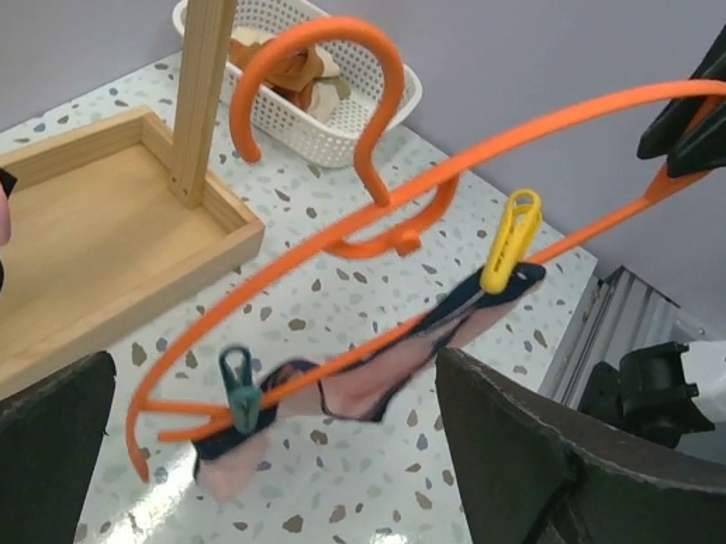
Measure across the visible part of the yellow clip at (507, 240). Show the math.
True size ≈ 1.9 cm
Endpoints: (494, 236), (528, 248)
Size in pixels = √((528 − 494)² + (248 − 236)²) = 36 px
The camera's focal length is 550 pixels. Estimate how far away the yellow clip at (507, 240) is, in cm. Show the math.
Distance from the camera = focal length × true size / size in pixels = 550 × 1.9 / 36 = 29.0 cm
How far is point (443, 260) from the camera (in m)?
0.744
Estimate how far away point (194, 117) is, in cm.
57.5
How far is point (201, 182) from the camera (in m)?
0.647
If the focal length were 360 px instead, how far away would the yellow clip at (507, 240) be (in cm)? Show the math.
Distance from the camera = focal length × true size / size in pixels = 360 × 1.9 / 36 = 19.0 cm
